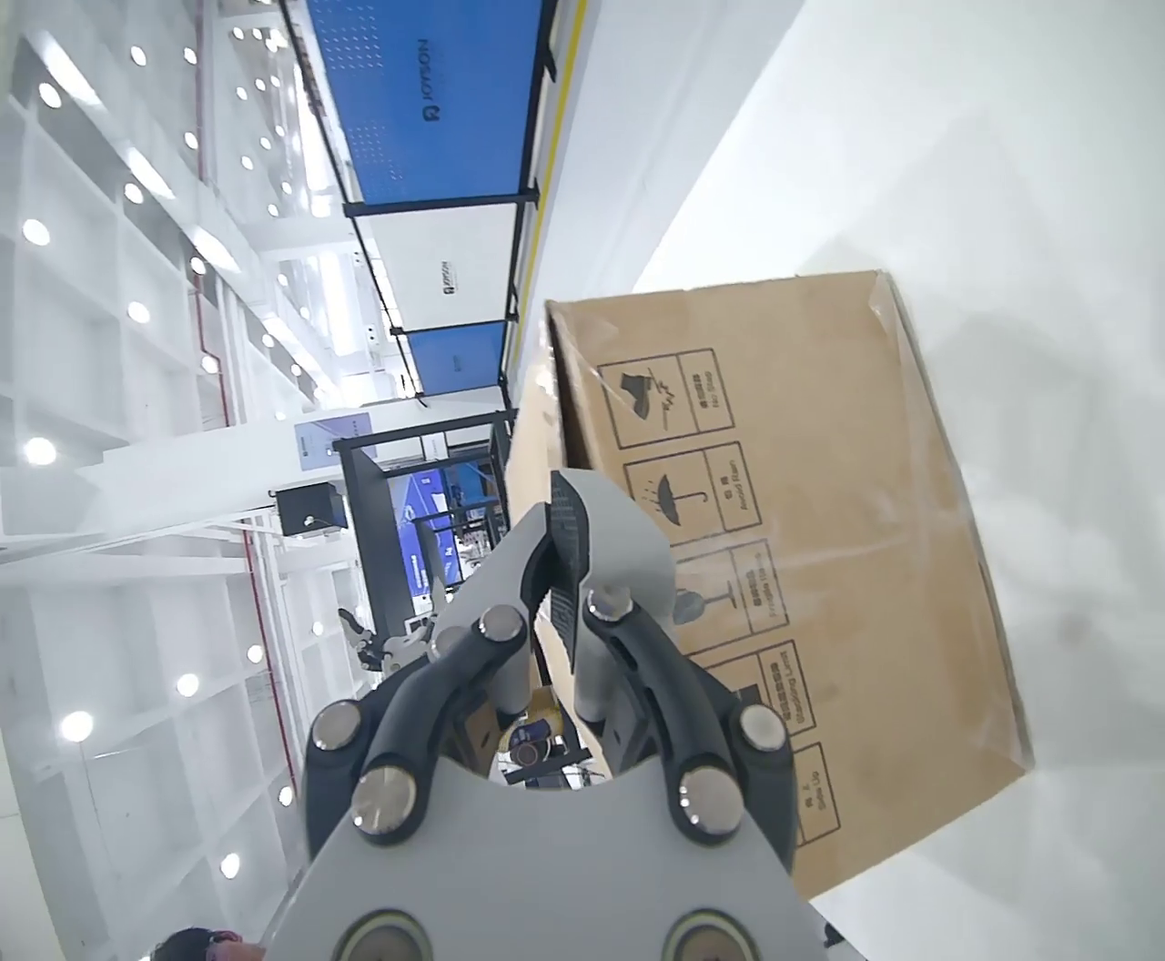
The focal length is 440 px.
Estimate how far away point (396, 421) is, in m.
3.696
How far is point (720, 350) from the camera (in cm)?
18.1
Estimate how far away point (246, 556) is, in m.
5.141
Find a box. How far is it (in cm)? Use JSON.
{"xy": [770, 421], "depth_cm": 18.1}
